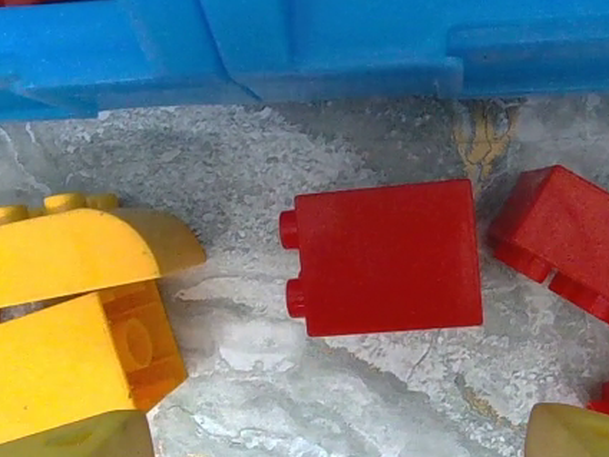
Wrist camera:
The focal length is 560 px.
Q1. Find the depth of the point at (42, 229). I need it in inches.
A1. 5.2 inches.

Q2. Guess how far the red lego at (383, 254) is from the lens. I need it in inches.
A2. 4.7 inches.

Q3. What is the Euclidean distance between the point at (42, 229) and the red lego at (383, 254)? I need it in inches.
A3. 3.1 inches.

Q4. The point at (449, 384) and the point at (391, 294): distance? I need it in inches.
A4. 1.8 inches.

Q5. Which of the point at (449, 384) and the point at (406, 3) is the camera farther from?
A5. The point at (449, 384).

